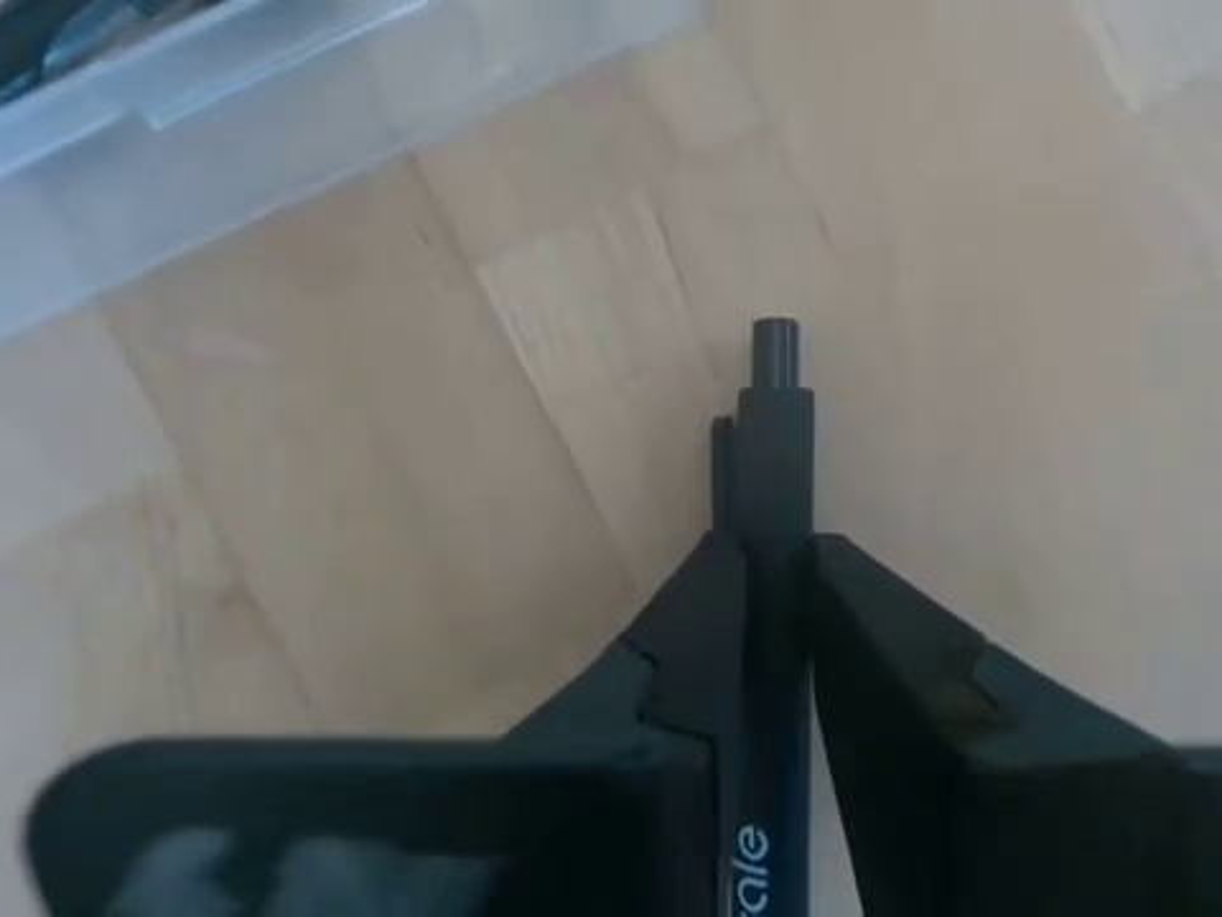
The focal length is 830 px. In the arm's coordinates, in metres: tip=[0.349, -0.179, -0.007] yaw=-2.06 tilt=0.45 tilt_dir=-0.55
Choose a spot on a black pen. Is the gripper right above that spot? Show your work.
Black pen: at (770, 513)
Going straight down, the gripper lands at: (773, 601)
Offset right in the picture ≈ -0.002 m
Offset up in the picture ≈ 0.012 m
Picture right, in the arm's axes = (cos(yaw), sin(yaw)) = (cos(-2.06), sin(-2.06)) = (-0.470, -0.883)
Picture up, in the arm's axes = (-sin(yaw), cos(yaw)) = (0.883, -0.470)
Move = offset right × picture right + offset up × picture up = -0.002 × (-0.470, -0.883) + 0.012 × (0.883, -0.470) = (0.012, -0.004) m
Target = tip + move = (0.349, -0.179) + (0.012, -0.004) = (0.361, -0.183) m
Distance to move = √(0.012² + (-0.004)²) = 0.013 m
Lined up (within 0.02 m)? 0.013 < 0.02, so yes
